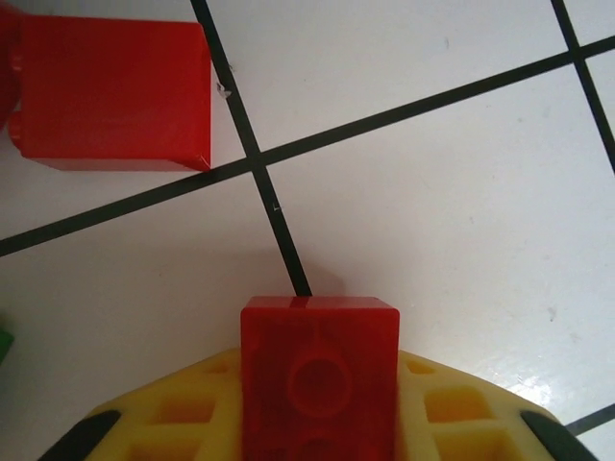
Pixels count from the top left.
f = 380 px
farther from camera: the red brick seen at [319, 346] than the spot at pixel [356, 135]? no
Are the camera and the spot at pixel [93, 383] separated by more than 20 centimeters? no
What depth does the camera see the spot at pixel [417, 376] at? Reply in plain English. I'd estimate 7.6 centimeters.
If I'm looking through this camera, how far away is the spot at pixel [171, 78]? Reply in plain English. Somewhere near 8.5 centimeters.
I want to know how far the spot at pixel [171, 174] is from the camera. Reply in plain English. Around 9.9 centimeters.
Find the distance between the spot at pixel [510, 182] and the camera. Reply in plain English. 10.8 centimeters, roughly.
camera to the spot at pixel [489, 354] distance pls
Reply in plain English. Somewhere near 10.5 centimeters.
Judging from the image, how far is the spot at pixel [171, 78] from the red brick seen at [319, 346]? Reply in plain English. ~6.6 centimeters
